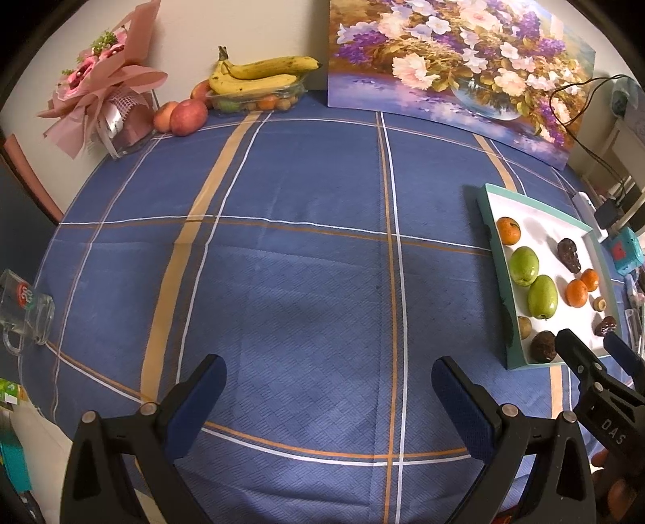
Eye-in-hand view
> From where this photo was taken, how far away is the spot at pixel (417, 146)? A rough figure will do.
Approx. 32 cm.
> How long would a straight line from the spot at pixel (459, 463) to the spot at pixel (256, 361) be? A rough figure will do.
Approx. 21 cm.
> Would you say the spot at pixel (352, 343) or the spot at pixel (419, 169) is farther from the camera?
The spot at pixel (419, 169).
